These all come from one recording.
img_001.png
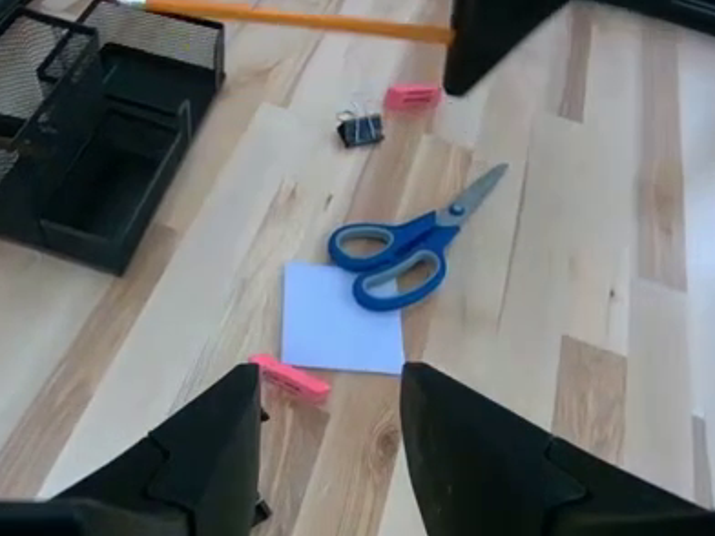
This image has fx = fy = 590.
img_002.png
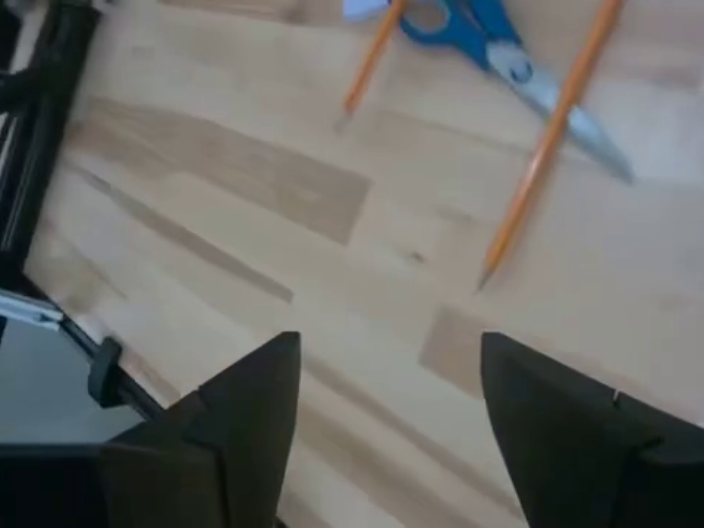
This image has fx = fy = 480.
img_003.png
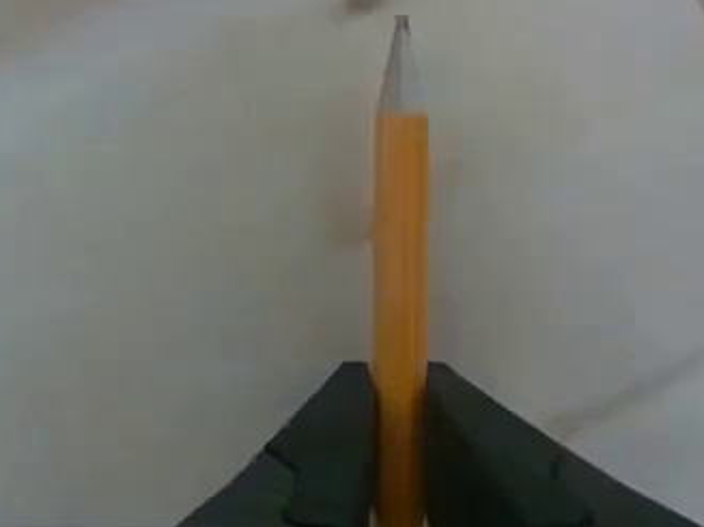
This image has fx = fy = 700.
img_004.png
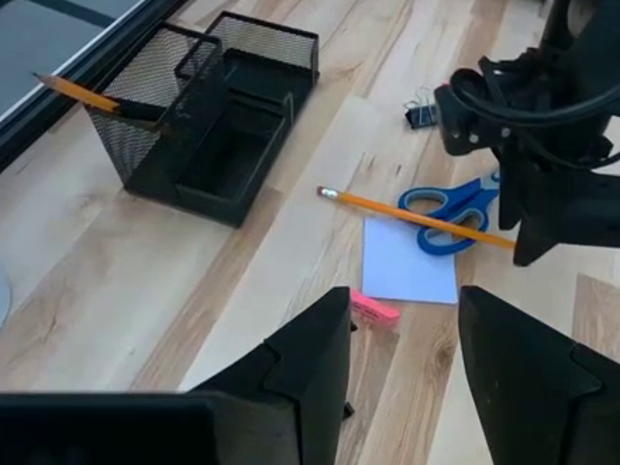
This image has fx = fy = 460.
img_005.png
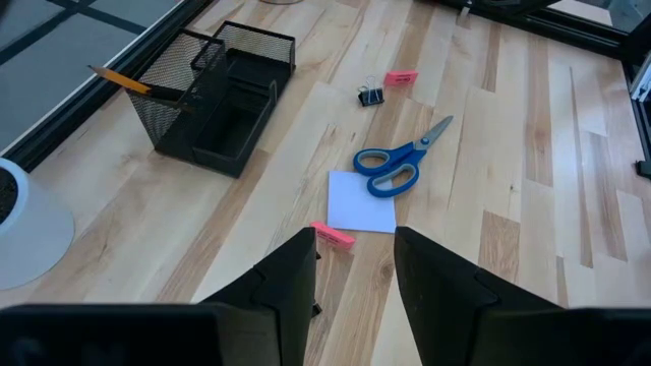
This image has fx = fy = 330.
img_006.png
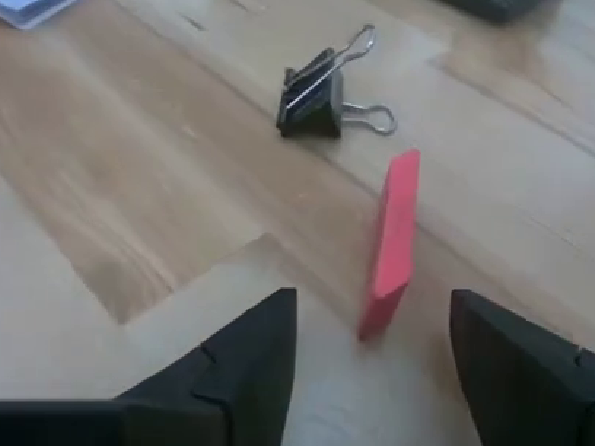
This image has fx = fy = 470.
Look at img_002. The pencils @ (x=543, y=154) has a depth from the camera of 0.250 meters.
